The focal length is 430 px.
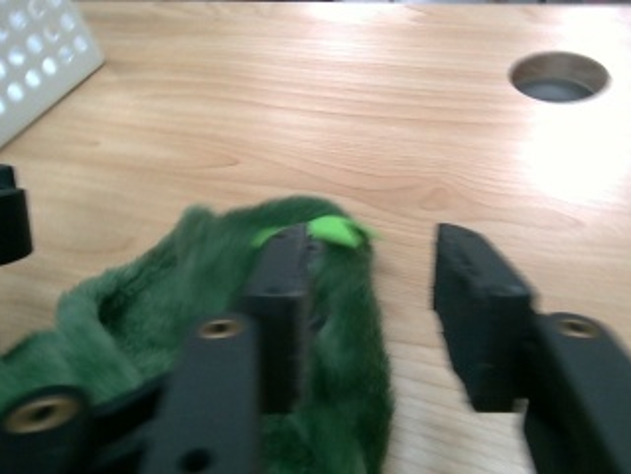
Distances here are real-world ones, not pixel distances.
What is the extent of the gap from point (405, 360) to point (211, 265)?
0.076 m

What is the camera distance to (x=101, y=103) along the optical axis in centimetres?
29.4

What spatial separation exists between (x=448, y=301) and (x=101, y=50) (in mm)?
366

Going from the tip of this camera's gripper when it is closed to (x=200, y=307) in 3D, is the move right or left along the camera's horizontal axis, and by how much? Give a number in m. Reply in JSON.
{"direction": "left", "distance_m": 0.053}

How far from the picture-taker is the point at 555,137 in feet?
0.645

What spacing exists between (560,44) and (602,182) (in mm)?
114

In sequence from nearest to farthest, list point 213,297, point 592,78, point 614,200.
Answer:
1. point 213,297
2. point 614,200
3. point 592,78

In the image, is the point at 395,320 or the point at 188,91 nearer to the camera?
the point at 395,320

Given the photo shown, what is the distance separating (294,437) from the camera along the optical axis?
0.108 metres

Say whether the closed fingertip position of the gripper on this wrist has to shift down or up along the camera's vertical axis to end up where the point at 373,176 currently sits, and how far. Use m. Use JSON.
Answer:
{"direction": "up", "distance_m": 0.037}

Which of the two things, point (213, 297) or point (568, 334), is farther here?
point (213, 297)

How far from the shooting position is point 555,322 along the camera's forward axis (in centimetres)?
6.8

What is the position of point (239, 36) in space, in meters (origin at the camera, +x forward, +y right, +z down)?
(0.322, -0.056, -0.149)

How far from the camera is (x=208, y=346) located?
0.063 m

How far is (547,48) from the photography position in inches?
9.51

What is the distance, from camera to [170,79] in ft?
0.980

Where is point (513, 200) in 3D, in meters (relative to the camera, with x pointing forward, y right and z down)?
(0.178, 0.085, -0.016)

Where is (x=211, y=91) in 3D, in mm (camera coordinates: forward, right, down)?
(279, -66, -93)

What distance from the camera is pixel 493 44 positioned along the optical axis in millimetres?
255

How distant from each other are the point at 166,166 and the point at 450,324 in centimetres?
19.6

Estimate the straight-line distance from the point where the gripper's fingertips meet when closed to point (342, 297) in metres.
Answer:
0.024

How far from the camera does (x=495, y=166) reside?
192 millimetres

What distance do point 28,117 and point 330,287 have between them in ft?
0.858

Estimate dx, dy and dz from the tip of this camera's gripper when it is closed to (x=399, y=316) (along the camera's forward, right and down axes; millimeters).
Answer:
(44, 16, 21)

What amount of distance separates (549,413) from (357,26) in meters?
0.292

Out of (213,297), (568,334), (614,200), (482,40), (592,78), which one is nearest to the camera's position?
(568,334)

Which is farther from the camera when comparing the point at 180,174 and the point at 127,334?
the point at 180,174
